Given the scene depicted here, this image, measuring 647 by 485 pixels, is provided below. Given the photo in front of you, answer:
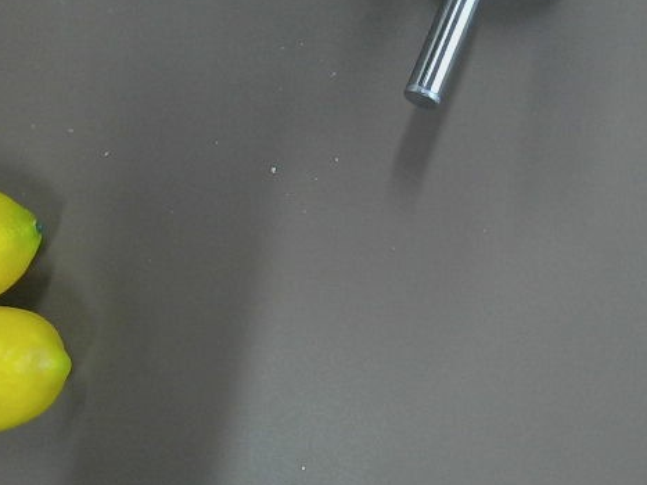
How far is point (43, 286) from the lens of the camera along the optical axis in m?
0.386

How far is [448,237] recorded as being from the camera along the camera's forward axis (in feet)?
1.223

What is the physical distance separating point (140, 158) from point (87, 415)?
154mm

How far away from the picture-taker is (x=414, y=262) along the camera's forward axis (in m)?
0.374

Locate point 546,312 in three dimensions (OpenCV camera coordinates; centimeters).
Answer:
(13.1, 4.1, 37.0)

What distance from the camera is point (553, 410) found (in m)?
0.370

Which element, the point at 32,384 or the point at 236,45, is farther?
the point at 236,45

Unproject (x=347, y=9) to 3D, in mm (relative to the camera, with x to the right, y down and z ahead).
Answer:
(14, -136, 375)

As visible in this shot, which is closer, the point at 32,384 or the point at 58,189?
the point at 32,384

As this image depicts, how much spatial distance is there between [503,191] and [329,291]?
118 mm

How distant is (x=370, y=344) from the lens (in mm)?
376

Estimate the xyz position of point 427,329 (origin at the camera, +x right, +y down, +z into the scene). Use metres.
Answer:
(0.061, 0.051, 0.374)

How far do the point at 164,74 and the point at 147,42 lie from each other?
21mm

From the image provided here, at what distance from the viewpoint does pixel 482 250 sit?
372mm

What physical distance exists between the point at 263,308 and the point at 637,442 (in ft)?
0.771

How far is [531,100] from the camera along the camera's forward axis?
0.369 meters

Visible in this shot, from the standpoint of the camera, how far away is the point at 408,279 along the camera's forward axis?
374 mm

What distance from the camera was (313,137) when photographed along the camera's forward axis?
1.235ft

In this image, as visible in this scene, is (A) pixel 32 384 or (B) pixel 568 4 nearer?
(A) pixel 32 384

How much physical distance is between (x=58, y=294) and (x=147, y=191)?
8.0cm

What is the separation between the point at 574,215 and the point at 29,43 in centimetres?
33.4
